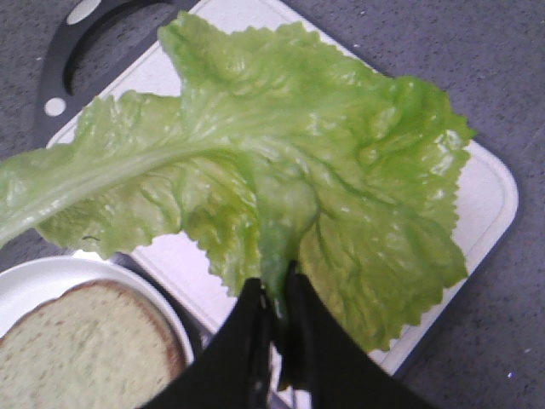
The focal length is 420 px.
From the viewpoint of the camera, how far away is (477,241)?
30.0 centimetres

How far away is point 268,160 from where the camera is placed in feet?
0.405

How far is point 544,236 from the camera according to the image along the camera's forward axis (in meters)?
0.307

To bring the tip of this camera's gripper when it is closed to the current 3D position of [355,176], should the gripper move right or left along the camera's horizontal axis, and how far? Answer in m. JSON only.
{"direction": "right", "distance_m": 0.024}

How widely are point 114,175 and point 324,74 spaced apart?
2.90 inches

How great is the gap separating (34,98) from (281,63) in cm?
28.4

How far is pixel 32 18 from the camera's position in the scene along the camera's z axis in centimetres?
36.1

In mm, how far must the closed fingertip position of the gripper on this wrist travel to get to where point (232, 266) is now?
24

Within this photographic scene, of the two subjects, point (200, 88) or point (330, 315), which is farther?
point (200, 88)

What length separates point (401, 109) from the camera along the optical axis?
133mm

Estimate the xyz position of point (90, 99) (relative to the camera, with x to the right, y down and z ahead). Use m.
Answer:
(-0.142, -0.075, 0.334)

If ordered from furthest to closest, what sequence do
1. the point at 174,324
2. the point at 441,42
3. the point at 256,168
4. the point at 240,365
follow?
the point at 441,42
the point at 174,324
the point at 256,168
the point at 240,365

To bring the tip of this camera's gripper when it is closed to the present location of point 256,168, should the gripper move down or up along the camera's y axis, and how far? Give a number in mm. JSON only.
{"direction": "up", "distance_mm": 40}

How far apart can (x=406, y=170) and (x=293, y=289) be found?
2.41 inches

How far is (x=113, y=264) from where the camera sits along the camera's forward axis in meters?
0.284

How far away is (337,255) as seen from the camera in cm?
12.5

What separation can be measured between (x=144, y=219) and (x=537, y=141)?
31.5 centimetres

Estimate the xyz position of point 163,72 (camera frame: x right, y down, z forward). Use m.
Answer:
(-0.086, -0.098, 0.339)

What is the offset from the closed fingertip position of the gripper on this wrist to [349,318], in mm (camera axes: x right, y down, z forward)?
(21, 4, 8)

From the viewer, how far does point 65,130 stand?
0.328m

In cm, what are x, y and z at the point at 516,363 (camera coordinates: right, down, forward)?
(16.7, 11.4, 28.6)

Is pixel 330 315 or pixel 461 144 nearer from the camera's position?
pixel 330 315

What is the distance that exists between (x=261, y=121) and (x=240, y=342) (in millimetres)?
70

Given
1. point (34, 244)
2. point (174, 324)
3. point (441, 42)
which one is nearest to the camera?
point (174, 324)

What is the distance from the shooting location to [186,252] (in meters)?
0.300

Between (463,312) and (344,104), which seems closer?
(344,104)

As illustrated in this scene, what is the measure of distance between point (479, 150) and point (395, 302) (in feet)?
0.758
